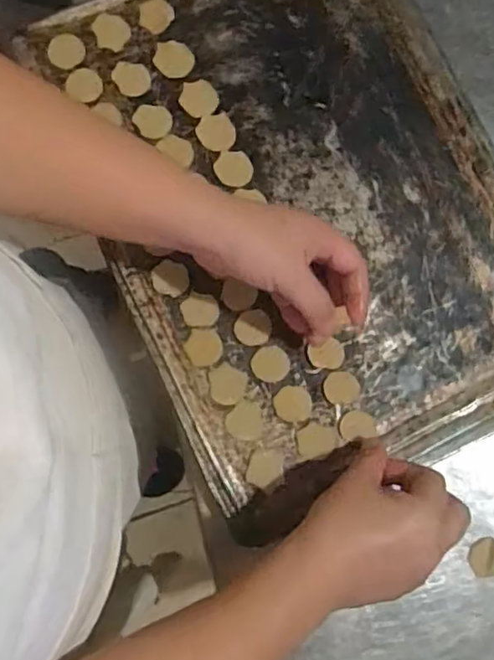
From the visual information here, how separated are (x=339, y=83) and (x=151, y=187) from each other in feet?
0.818

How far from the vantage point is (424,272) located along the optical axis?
53.7 cm

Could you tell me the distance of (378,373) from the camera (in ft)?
1.725

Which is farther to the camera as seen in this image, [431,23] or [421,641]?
[431,23]

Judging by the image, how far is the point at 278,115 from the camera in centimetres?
54.2

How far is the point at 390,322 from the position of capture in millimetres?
530

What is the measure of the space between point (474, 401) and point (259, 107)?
0.315 m

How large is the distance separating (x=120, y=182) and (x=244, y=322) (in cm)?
17.6

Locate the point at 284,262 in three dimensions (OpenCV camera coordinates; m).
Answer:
(0.026, -0.046, 0.422)

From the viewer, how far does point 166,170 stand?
394 mm

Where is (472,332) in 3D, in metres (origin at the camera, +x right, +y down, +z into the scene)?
(0.196, 0.002, 0.535)

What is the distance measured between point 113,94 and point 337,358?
29.6cm

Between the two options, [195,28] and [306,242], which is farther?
[195,28]

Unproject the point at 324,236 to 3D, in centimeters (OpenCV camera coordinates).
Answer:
(5.6, -6.8, 44.7)

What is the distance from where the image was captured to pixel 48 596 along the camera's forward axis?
0.322 meters

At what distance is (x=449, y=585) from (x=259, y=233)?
346 mm

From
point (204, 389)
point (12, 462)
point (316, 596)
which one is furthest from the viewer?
point (204, 389)

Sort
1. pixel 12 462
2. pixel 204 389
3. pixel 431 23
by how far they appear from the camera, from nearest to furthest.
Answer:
pixel 12 462 < pixel 204 389 < pixel 431 23

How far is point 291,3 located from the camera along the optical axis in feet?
1.821

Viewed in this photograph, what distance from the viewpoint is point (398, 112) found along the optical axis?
541mm

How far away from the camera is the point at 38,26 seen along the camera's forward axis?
52.1 centimetres

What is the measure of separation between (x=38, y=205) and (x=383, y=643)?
1.430 feet
